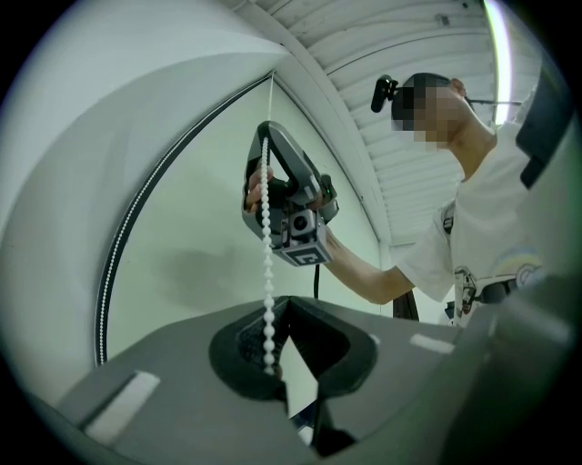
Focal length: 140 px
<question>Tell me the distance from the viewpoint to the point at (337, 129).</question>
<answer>0.964 metres</answer>
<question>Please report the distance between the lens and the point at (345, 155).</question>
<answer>1.152 metres</answer>
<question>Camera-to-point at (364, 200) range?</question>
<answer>1.650 metres</answer>
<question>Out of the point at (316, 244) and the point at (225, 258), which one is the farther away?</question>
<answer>the point at (225, 258)</answer>
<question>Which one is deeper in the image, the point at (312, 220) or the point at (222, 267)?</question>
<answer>the point at (222, 267)</answer>
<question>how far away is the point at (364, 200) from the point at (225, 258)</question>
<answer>1.835 metres</answer>
